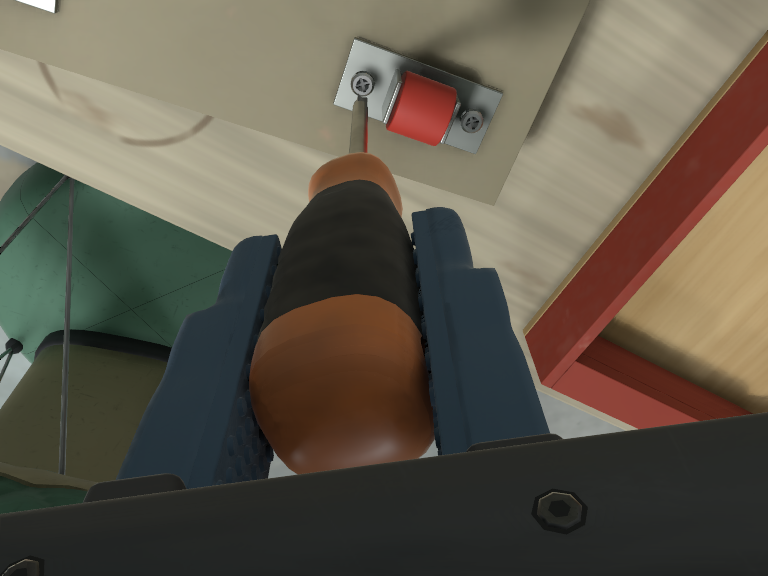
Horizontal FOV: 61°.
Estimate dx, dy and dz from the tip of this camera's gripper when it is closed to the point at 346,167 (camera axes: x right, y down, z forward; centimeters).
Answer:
(-0.2, -2.5, 2.0)

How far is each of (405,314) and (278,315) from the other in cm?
2.1

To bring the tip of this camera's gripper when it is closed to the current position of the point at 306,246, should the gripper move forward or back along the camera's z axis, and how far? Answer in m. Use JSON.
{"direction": "back", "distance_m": 0.023}

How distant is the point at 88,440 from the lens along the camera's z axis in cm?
94.9

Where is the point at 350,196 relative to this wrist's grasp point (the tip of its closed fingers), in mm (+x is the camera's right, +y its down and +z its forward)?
(0, -14, -6)

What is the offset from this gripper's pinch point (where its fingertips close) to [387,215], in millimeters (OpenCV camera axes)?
(8, -9, -12)

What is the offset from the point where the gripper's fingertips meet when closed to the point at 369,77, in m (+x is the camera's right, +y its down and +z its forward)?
(0.001, -0.088, 0.144)

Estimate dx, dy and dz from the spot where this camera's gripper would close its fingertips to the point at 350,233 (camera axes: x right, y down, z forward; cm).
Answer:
(0.1, -0.4, -2.4)

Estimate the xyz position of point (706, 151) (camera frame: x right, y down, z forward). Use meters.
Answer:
(0.181, -0.077, 0.369)

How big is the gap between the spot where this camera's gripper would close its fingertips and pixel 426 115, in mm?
150

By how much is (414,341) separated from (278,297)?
28 millimetres

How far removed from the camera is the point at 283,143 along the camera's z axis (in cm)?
39.5

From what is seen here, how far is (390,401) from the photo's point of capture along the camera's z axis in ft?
0.33

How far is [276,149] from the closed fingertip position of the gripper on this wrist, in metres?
0.26

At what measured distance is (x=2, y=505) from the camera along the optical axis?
0.57m

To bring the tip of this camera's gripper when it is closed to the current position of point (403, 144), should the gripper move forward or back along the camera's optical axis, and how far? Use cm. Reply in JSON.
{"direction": "forward", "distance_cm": 17.2}

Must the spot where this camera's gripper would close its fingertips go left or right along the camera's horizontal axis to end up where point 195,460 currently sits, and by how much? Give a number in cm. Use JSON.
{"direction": "left", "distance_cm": 1.8}

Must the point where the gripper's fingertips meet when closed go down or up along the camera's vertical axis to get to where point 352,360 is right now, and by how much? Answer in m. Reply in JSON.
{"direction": "down", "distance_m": 0.017}

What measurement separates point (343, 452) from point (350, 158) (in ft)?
0.31

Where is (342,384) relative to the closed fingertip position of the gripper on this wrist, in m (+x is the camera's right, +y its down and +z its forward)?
(0.001, 0.021, -0.053)
